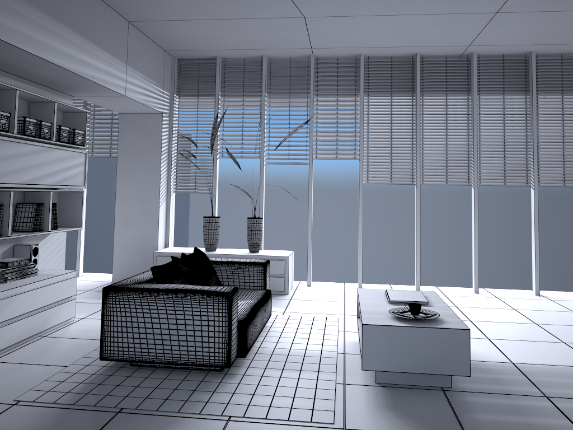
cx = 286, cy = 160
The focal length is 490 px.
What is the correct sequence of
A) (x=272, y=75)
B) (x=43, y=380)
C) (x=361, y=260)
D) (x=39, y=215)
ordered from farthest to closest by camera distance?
(x=272, y=75), (x=361, y=260), (x=39, y=215), (x=43, y=380)

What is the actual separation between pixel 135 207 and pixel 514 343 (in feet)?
15.2

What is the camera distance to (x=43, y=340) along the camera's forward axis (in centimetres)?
390

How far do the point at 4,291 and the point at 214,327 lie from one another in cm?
164

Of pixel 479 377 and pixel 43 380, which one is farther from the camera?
pixel 479 377

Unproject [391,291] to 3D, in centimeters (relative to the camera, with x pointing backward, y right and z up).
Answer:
(-399, 85, -107)

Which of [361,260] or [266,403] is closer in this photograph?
[266,403]

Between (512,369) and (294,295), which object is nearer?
(512,369)

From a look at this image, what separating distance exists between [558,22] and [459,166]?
2.02 metres

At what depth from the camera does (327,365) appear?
3.42 metres

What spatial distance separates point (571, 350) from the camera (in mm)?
3891

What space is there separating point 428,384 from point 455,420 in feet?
1.53

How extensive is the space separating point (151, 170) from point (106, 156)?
963mm

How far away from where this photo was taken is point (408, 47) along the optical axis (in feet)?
20.4

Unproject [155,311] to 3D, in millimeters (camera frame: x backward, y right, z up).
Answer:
(-3225, -854, -990)

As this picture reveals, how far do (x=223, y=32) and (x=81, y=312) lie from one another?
3371 mm

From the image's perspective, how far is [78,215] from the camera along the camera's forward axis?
5.14 m

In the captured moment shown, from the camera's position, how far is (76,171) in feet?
16.4

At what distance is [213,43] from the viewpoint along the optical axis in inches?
245

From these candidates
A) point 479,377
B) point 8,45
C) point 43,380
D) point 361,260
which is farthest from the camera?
point 361,260

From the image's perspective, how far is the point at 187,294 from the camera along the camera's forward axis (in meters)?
3.21

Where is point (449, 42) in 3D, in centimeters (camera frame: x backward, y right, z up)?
(-599, 198, 142)

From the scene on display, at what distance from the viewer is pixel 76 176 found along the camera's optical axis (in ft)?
16.4
